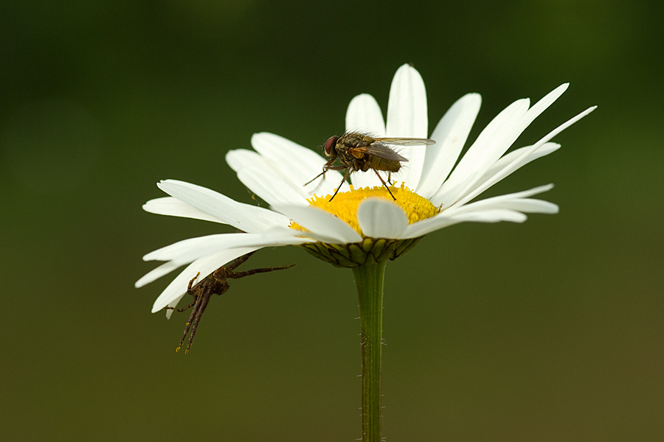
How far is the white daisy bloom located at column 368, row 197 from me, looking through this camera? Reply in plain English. 8.3 cm from the camera.
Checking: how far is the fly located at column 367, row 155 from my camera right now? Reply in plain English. Estimated at 8.9 cm.
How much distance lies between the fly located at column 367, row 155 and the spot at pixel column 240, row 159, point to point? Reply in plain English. 1.8 cm or so.
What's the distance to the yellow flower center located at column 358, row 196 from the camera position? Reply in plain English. Approximately 8.7 cm.
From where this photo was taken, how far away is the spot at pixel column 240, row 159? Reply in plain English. 10.1 cm or so.
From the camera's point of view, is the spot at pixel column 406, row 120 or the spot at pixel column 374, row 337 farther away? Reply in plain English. Farther: the spot at pixel column 406, row 120
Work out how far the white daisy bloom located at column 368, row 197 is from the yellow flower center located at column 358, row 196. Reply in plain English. approx 0.4 cm
